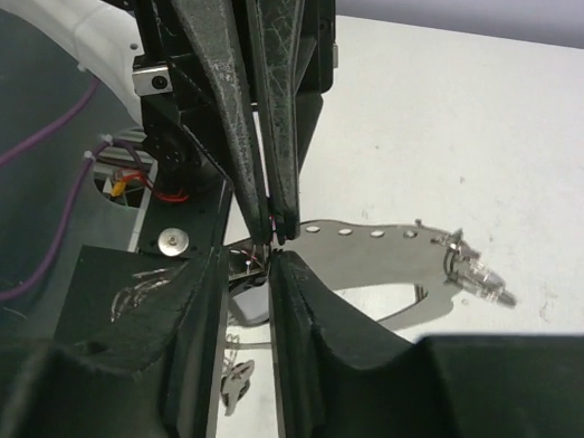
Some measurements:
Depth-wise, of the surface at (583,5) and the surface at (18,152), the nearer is the surface at (18,152).
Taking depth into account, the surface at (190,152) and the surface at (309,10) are 25.1 cm apart.
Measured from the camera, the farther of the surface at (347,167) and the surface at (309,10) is the surface at (347,167).
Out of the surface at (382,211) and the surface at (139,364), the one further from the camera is the surface at (382,211).
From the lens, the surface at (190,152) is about 39.3 cm away.
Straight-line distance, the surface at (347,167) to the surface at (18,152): 35.5 cm.
